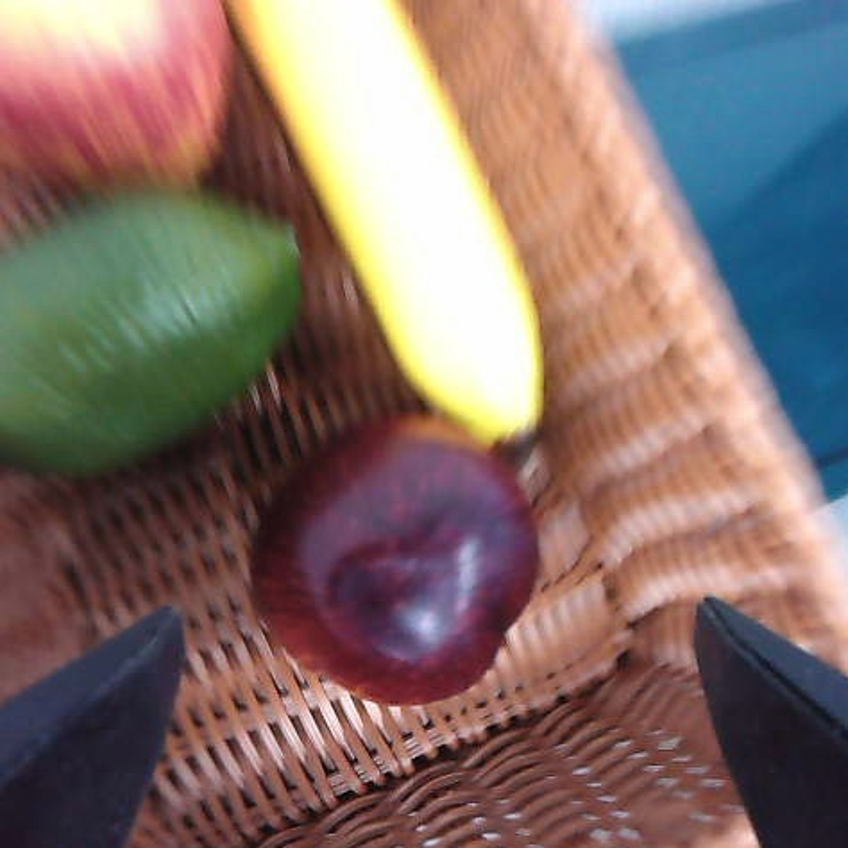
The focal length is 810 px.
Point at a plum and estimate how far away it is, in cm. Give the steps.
Location: (398, 560)
Edges: (327, 676), (467, 437)
Size in pixels = √((467 - 327)² + (676 - 437)²) = 277 px
True size ≈ 5.9 cm
Distance = focal length × true size / size in pixels = 810 × 5.9 / 277 = 17.3 cm
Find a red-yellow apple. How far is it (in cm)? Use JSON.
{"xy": [74, 74], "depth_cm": 16.9}
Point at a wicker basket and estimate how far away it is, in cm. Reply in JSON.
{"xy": [644, 449], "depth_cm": 20.1}
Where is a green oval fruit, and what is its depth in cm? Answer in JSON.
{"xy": [110, 330], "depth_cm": 16.7}
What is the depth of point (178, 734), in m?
0.202
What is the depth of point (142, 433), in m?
0.182
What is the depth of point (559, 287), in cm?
21.2
